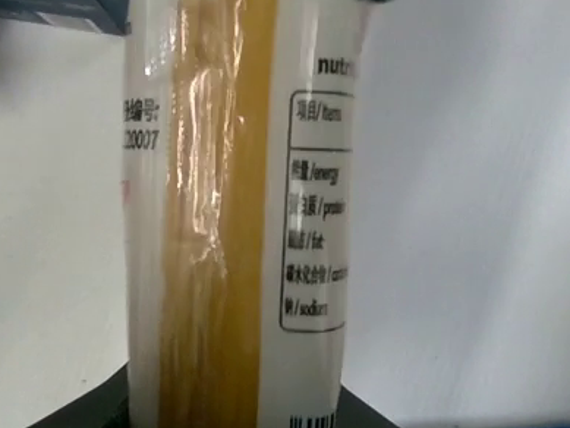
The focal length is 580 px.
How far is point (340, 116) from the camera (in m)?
0.070
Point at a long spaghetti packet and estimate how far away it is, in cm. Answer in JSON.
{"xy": [245, 40], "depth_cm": 6.9}
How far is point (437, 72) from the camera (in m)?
0.319
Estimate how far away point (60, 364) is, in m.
0.346
